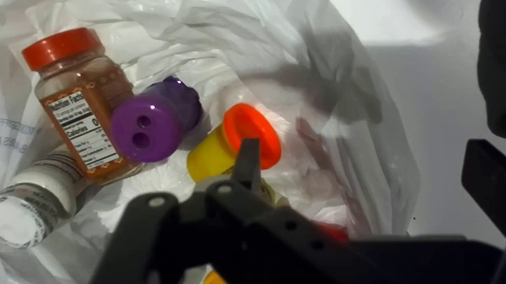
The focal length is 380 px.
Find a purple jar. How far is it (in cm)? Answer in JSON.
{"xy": [150, 128], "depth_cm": 24.0}
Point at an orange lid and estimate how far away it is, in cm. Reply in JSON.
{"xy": [263, 126], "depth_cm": 28.2}
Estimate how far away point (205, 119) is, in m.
0.291
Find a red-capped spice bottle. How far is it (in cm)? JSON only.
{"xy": [88, 108], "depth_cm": 25.4}
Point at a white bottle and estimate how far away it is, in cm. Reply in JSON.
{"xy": [31, 206], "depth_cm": 23.4}
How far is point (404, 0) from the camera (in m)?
0.262
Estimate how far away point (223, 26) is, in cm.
23.4
